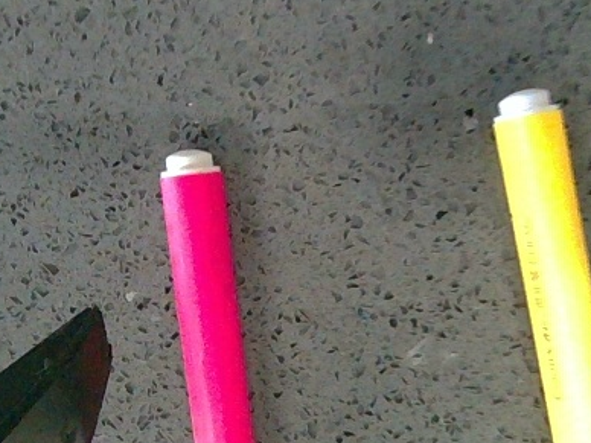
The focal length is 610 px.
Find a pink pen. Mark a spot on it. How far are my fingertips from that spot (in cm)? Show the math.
Where the fingertips would meet: at (343, 329), depth ≈ 10.0 cm
Pink pen: at (192, 181), depth ≈ 14.8 cm
Ahead = object depth - fingertip depth = 14.8 - 10.0 = 4.8 cm
Right of the fingertips ≈ -3.3 cm
Down from the fingertips ≈ -2.5 cm
Total distance = √(ahead² + right² + down²) = √(4.8² + (-3.3)² + (-2.5)²) = 6.3 cm
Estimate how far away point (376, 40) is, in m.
0.152
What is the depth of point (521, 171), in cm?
13.7
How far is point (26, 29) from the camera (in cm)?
16.5
